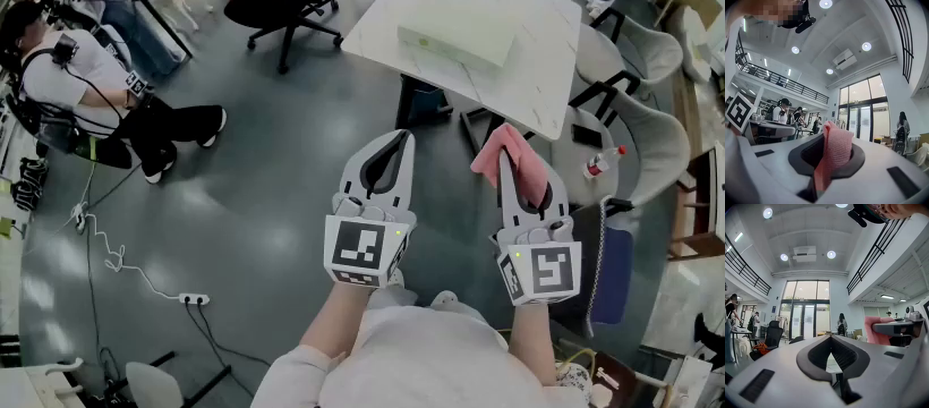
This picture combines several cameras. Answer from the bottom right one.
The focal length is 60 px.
How far does pixel (x=799, y=311) lie from the point of view of this shot? I need it in feet. Return JSON.
=> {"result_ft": 12.4}
Give me the range from the camera to pixel (x=860, y=330). I need it in feet. Return JSON.
=> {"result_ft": 11.5}
Guess how far pixel (x=843, y=293) is from the lens. I need it in feet. Return JSON.
=> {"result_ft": 13.6}
